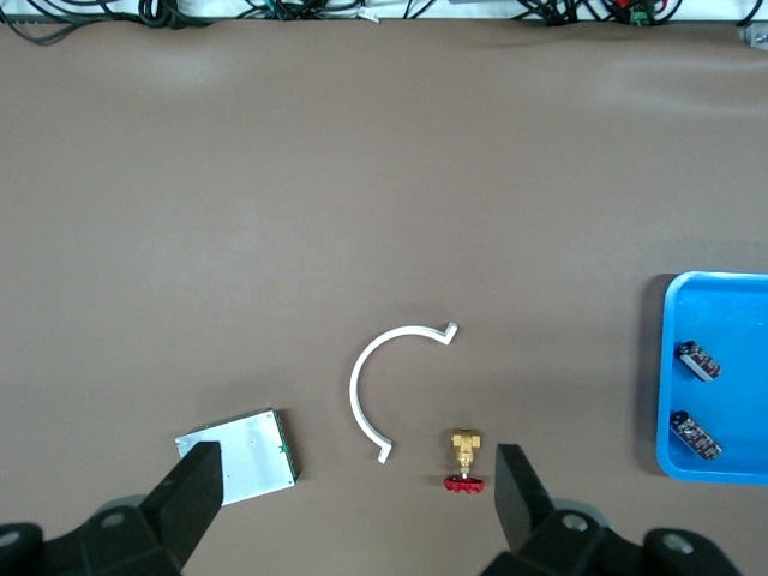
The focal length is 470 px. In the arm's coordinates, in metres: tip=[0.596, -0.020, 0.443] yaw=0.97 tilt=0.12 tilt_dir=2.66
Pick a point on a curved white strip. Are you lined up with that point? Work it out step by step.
Curved white strip: at (409, 330)
Going straight down, the gripper lands at: (386, 350)
Gap right in the image ≈ 0.031 m
Gap up in the image ≈ 0.026 m
Image right, in the arm's axes = (cos(yaw), sin(yaw)) = (cos(0.97), sin(0.97)) = (0.565, 0.825)
Image up, in the arm's axes = (-sin(yaw), cos(yaw)) = (-0.825, 0.565)
Move = gap right × image right + gap up × image up = 0.031 × (0.565, 0.825) + 0.026 × (-0.825, 0.565) = (-0.004, 0.040) m
Target = tip + move = (0.596, -0.020) + (-0.004, 0.040) = (0.592, 0.020) m
Length of the move = √((-0.004)² + 0.040²) = 0.040 m
Lined up (within 0.02 m)? 0.040 ≥ 0.02, so no
